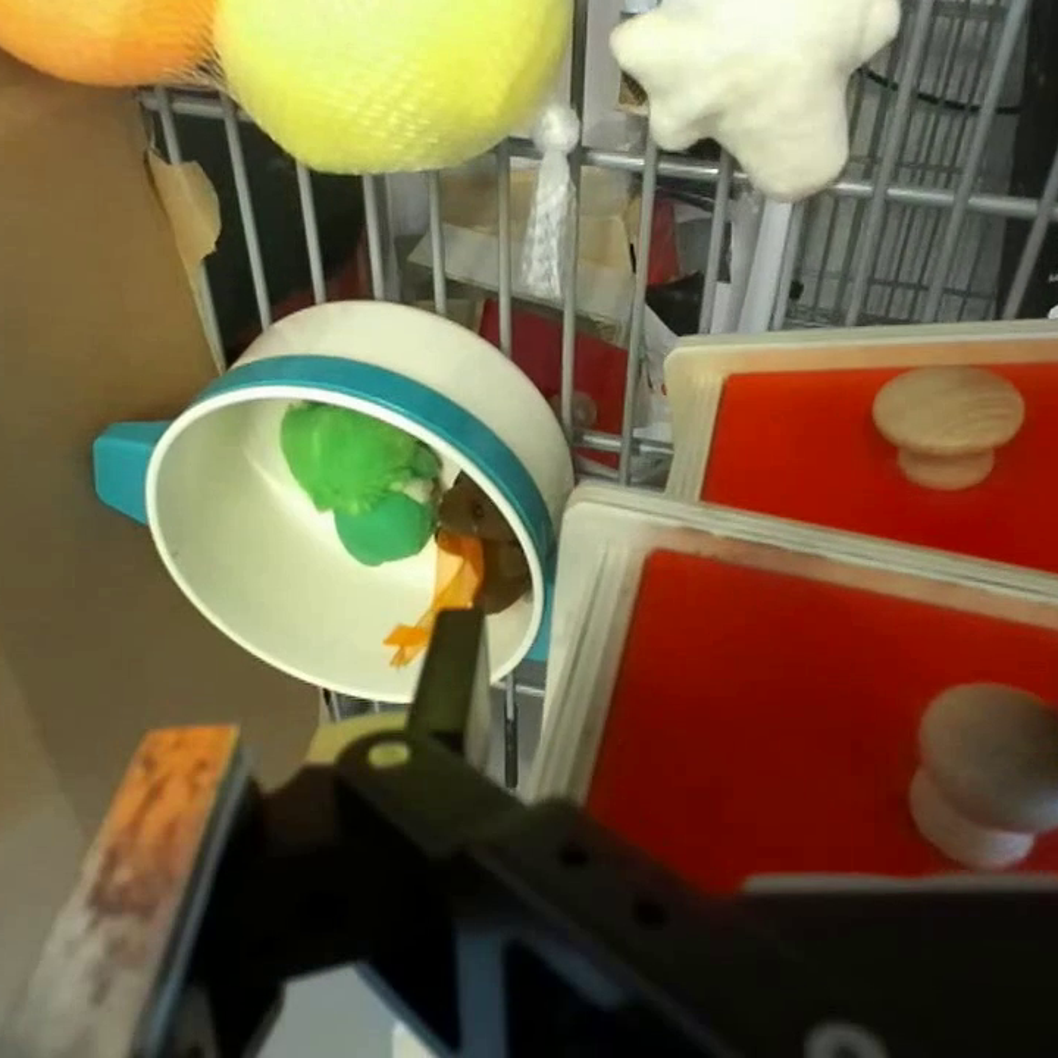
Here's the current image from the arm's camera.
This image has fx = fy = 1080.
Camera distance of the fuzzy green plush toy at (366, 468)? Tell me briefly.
Somewhere near 0.337 m.
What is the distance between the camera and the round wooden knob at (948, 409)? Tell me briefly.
About 0.254 m from the camera.
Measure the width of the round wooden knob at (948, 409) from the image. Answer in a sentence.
I'd estimate 0.032 m.
